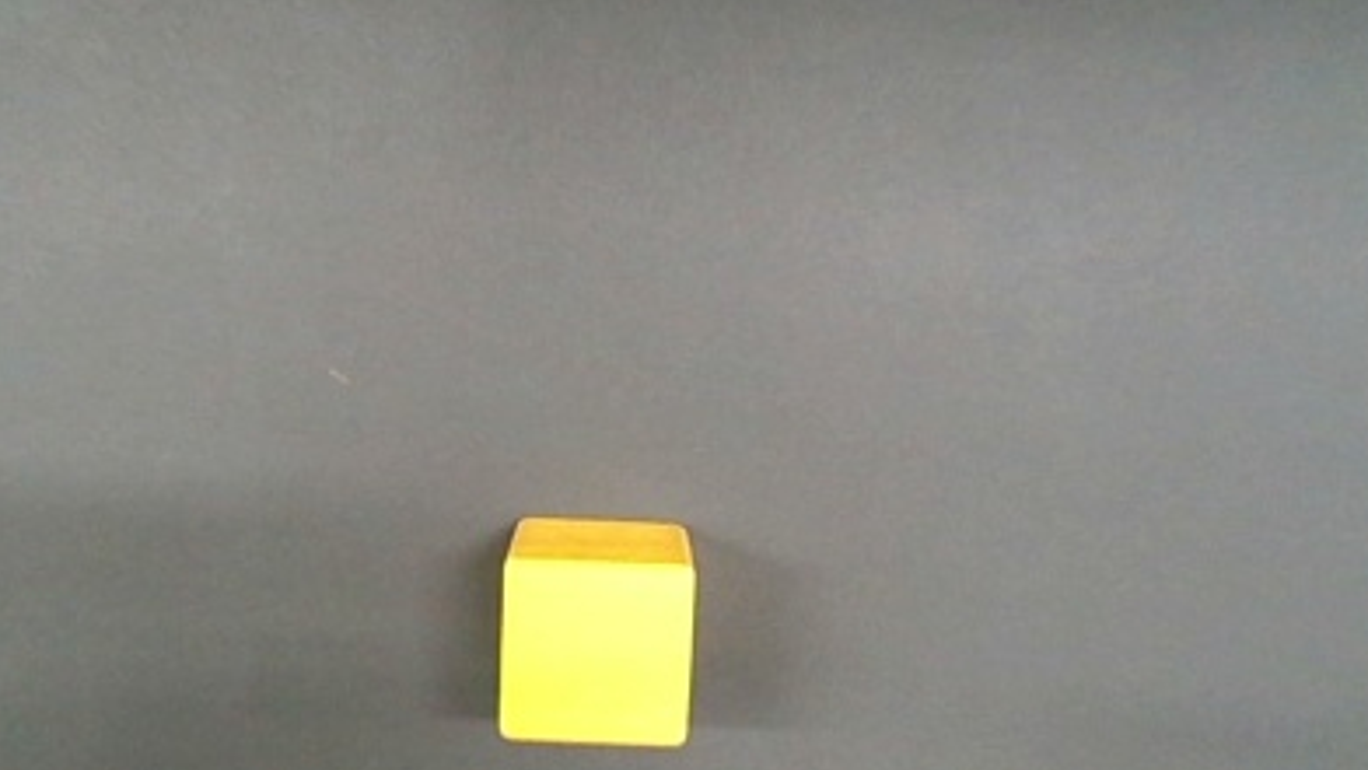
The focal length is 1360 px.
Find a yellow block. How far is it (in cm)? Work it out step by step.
Position in the image: (600, 593)
Edges: (501, 627), (690, 636)
Span in pixels = √((690 - 501)² + (636 - 627)²) = 189 px
Physical span ≈ 4.9 cm
Depth = focal length · physical span / span in pixels = 1360 · 4.9 / 189 = 35.3 cm
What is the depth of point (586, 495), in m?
0.403
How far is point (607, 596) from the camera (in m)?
0.353
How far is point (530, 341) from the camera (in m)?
0.397
